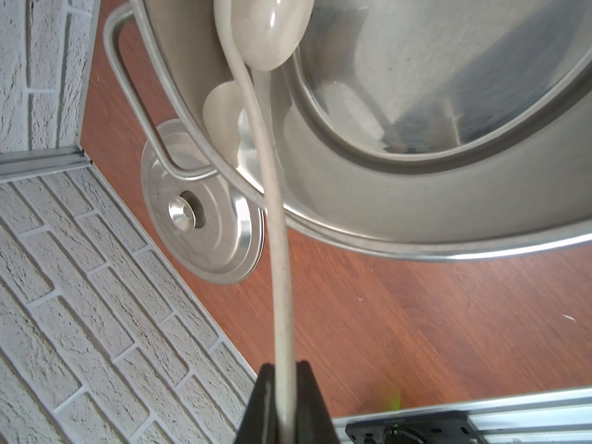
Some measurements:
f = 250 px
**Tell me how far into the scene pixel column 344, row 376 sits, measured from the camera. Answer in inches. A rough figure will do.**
15

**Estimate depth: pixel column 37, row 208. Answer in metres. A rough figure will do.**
0.46

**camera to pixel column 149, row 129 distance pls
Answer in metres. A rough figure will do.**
0.15

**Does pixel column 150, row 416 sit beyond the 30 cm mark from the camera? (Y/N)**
Y

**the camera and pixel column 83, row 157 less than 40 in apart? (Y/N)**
Y

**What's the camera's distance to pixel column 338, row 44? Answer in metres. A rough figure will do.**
0.24

